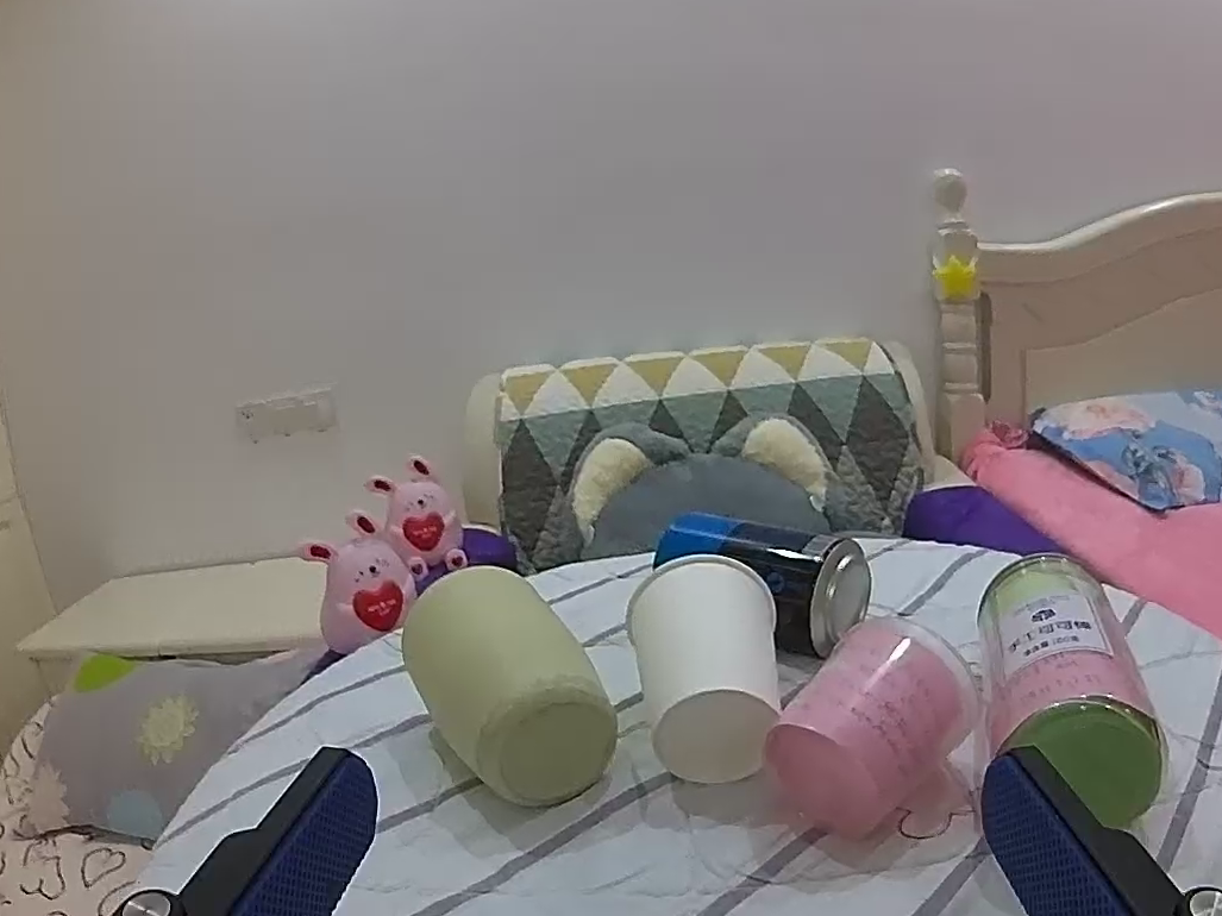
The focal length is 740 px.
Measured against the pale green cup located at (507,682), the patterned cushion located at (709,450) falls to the right in the image.
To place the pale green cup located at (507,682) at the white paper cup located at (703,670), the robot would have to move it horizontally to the right in the image.
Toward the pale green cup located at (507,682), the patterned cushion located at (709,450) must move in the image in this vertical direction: down.
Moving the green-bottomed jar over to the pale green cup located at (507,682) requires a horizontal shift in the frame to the left.
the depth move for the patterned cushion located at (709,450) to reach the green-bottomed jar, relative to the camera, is closer
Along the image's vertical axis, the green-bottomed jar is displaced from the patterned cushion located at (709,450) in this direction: down.
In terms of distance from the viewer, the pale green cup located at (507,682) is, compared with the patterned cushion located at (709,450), closer.
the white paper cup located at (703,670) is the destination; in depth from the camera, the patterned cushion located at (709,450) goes closer
